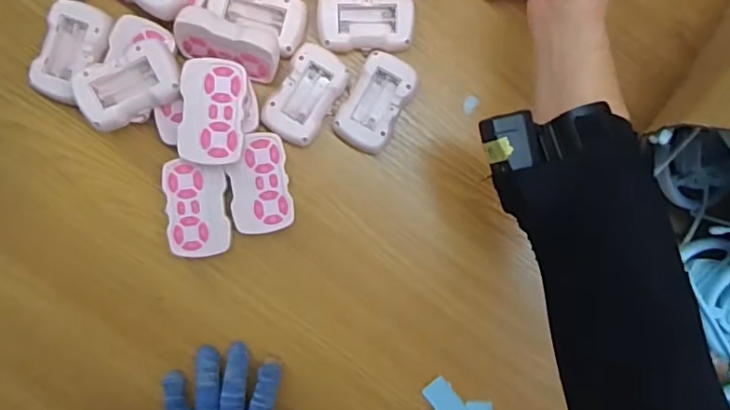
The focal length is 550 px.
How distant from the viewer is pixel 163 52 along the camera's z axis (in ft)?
1.519

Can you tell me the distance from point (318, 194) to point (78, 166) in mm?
222

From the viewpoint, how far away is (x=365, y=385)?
0.527 metres

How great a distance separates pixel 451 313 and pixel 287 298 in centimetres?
15.8

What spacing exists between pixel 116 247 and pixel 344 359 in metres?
0.240

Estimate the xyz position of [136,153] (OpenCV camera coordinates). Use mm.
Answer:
(-211, -48, 508)

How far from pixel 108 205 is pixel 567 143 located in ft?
1.326

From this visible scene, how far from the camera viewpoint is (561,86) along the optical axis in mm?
401

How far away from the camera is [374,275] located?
1.694 ft

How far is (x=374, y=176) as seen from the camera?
0.512 meters

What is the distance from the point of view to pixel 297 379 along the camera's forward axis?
52.7cm

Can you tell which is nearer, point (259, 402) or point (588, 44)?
point (588, 44)

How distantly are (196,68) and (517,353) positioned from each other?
0.403 m

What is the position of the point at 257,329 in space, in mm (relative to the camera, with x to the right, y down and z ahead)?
(-102, 118, 522)

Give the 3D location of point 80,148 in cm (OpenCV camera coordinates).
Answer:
(-26.2, -5.2, 50.6)

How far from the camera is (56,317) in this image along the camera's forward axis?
1.746 feet

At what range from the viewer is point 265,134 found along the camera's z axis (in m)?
0.489

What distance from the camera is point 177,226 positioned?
489mm

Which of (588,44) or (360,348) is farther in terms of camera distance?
(360,348)

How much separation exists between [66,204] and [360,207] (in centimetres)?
27.5
